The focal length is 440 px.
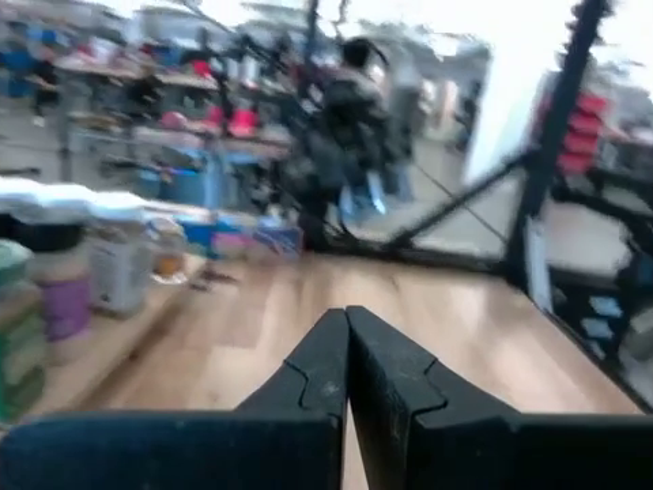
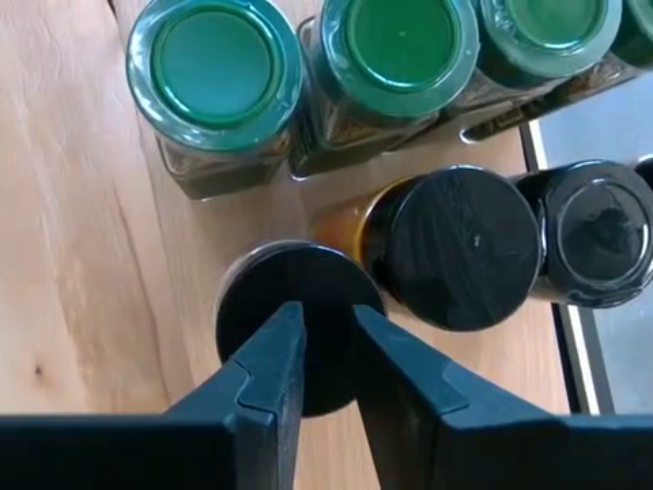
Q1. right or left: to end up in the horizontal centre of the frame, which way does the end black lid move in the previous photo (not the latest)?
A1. right

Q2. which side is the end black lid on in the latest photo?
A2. right

